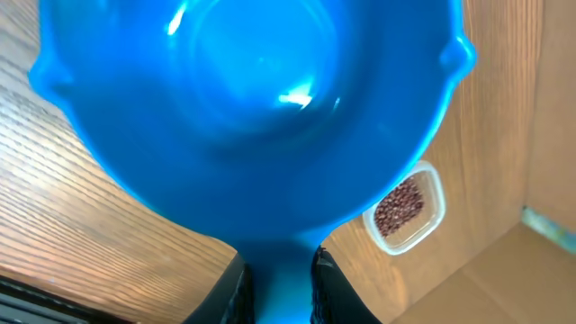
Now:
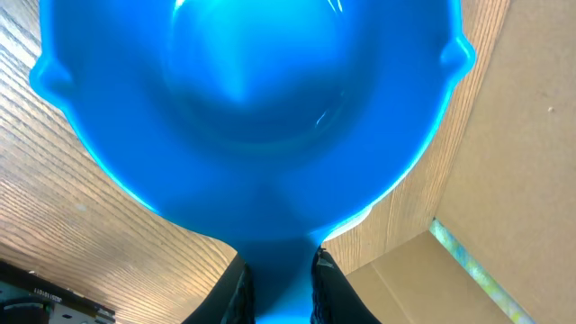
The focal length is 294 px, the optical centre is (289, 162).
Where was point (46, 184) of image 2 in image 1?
[138, 244]
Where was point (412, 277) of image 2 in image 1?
[516, 278]
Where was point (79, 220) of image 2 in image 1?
[169, 272]
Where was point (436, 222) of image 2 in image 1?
[529, 211]
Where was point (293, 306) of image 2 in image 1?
moved
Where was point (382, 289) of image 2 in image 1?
[482, 296]
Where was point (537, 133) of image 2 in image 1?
out of view
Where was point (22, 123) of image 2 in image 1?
[113, 196]
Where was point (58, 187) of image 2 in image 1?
[147, 245]
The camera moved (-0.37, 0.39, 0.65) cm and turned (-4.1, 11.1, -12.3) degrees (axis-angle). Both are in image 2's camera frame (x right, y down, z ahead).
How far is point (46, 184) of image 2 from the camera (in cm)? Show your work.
Same point in image 1: (138, 244)
Lens distortion: small
Without the rotation = (138, 244) rotated by (4.1, -11.1, 12.3) degrees = (46, 187)
Disparity in y = 187 - 184 = 3 px, too small to triangulate
Depth ≈ 30.3 cm
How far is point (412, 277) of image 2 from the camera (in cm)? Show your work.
Same point in image 1: (516, 278)
Lens distortion: small
Without the rotation = (516, 278) rotated by (4.1, -11.1, 12.3) degrees = (409, 277)
Disparity in x = 409 - 412 = -3 px, too small to triangulate
Depth ≈ 82.6 cm
